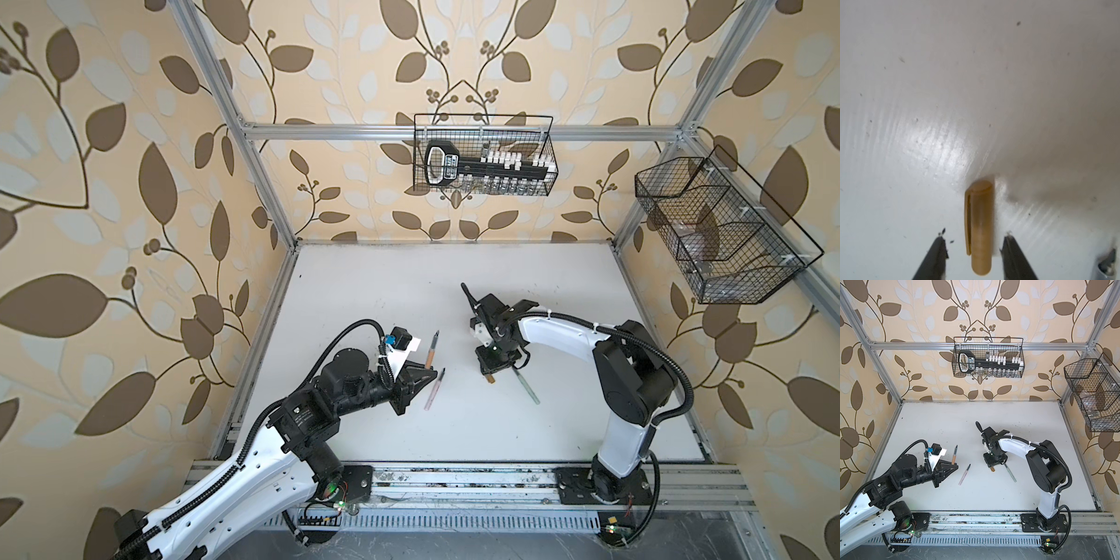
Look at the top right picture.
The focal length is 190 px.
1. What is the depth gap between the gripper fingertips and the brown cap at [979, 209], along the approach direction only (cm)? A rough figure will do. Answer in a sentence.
Measured along the approach axis, the fingertips are short of the brown cap at [979, 209] by 2 centimetres.
